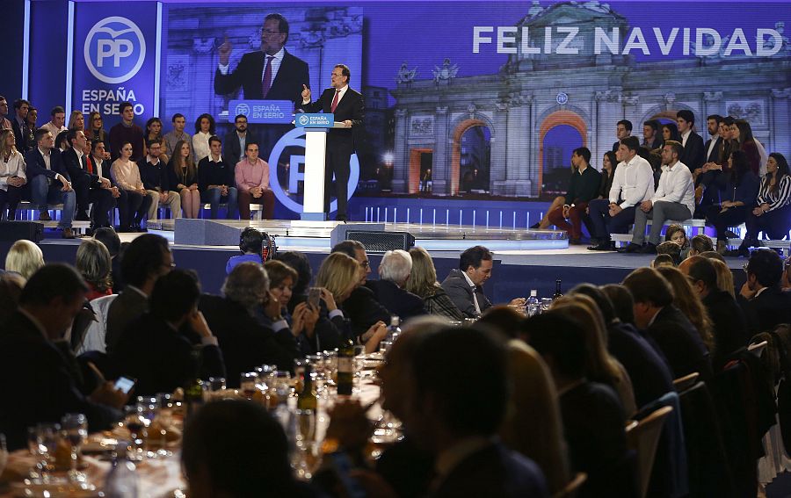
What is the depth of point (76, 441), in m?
4.676
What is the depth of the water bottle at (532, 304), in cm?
1092.2
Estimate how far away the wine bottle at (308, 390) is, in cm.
658.0
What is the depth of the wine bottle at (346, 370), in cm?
694.9
